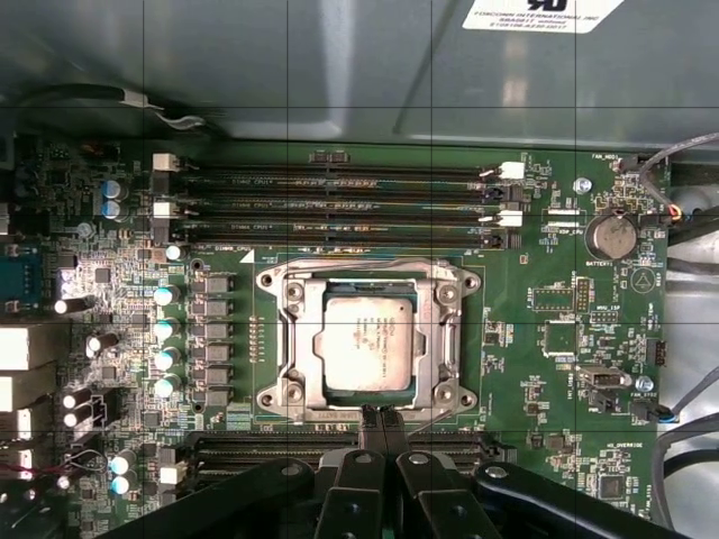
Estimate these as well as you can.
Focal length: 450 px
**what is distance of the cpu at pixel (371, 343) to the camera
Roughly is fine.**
Approx. 20 centimetres

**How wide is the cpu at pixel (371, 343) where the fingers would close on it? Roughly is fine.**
Approx. 4 centimetres

